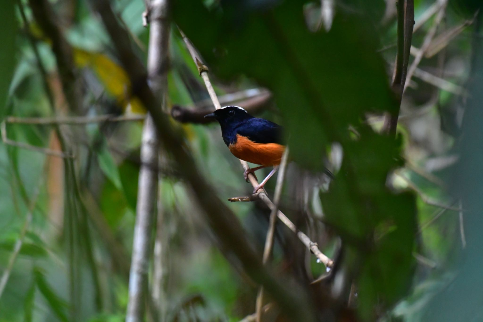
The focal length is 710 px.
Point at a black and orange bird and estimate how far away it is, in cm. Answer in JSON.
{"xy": [251, 139], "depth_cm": 77.8}
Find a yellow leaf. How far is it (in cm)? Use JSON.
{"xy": [110, 78], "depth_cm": 83.4}
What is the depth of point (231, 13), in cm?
36.9
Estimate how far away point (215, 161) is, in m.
0.94
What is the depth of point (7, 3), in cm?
36.8
